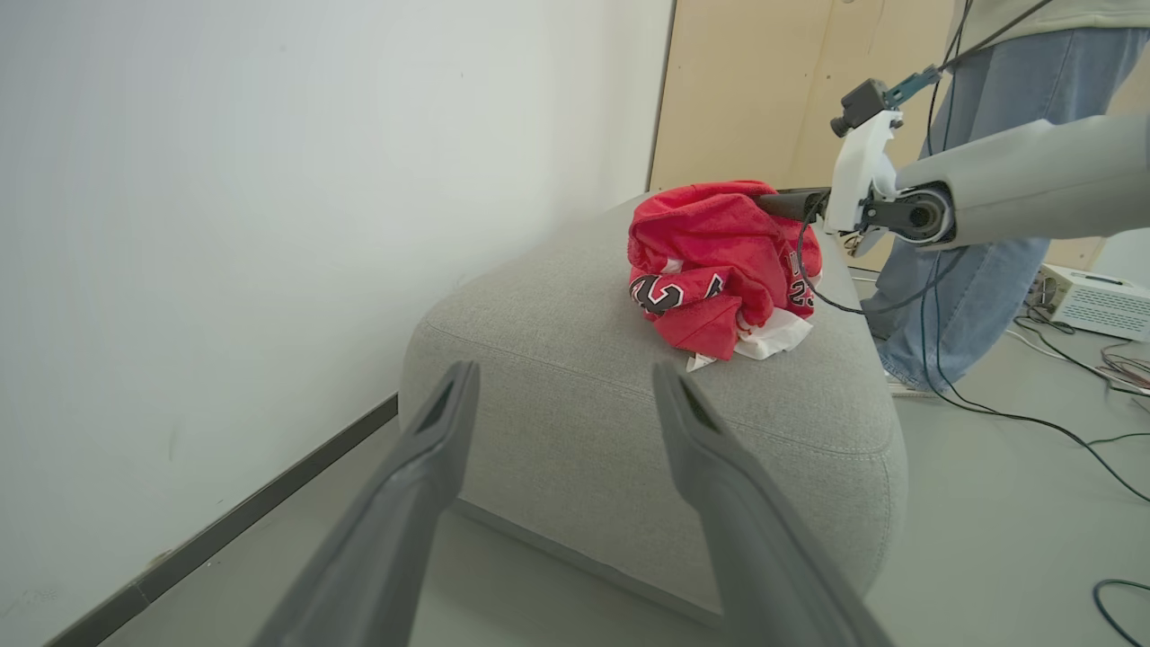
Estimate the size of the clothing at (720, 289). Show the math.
True size ~ 17.5 cm
Edges: (707, 184), (730, 358)
Size in the image = sqrt((730 - 707)**2 + (358 - 184)**2) = 176 px
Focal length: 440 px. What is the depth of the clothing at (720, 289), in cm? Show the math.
Depth = focal length * true size / size in the image = 440 * 17.5 / 176 = 43.8 cm
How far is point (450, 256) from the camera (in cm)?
95.0
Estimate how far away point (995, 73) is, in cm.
72.8
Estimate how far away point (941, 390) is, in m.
1.07
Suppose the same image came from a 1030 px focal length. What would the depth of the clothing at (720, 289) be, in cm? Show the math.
Depth = focal length * true size / size in the image = 1030 * 17.5 / 176 = 102.4 cm
